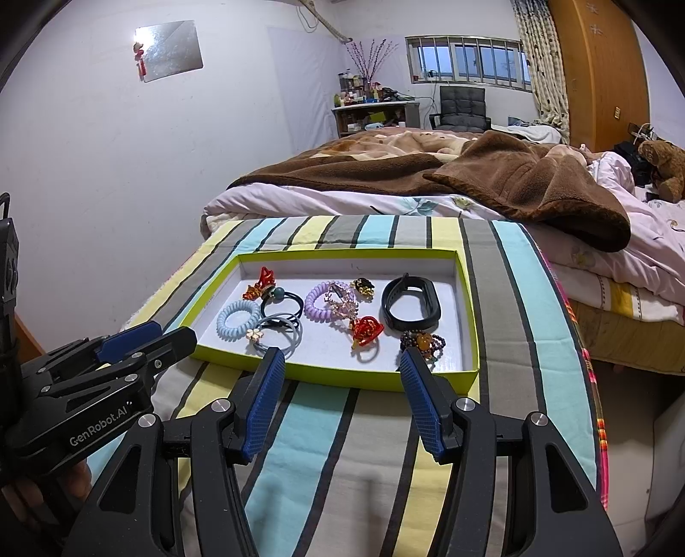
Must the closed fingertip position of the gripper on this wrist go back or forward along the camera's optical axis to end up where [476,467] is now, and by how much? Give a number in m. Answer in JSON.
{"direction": "back", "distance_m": 0.081}

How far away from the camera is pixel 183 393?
0.697 ft

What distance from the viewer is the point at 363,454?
15.7 cm

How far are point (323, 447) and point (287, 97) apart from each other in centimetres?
217.1

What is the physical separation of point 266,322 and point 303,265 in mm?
91

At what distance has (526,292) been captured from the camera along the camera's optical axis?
238mm

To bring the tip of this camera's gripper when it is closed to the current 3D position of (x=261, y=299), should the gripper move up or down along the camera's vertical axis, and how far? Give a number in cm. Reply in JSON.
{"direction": "up", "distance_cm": 2.3}

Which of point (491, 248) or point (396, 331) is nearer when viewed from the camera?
point (396, 331)

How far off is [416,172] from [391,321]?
2.086ft

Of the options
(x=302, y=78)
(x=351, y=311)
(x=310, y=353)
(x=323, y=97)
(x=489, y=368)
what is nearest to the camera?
(x=489, y=368)

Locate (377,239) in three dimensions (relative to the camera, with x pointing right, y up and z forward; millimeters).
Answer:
(51, 67, 362)

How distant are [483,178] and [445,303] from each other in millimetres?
477

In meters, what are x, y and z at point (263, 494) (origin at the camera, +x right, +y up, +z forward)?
(-0.054, -0.146, 0.137)

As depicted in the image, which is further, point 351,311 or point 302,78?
point 302,78

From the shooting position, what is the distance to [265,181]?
741 mm

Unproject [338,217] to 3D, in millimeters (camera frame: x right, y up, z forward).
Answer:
(-4, 121, 444)

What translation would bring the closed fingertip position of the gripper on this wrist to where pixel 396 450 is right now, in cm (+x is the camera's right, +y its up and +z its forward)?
(3.8, -7.6, 2.6)

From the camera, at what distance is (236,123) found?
1320 mm

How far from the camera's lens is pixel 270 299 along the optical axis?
29.9 cm

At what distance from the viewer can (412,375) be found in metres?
0.097

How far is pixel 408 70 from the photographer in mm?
1883

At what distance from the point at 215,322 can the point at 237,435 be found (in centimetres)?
24.9

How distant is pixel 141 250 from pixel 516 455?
1.453 metres

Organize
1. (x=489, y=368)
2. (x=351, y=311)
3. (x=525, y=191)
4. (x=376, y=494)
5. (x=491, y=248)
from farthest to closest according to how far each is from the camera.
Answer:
1. (x=525, y=191)
2. (x=491, y=248)
3. (x=351, y=311)
4. (x=489, y=368)
5. (x=376, y=494)

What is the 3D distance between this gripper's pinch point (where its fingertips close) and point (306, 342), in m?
0.120

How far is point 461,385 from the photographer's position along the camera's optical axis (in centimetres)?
16.9
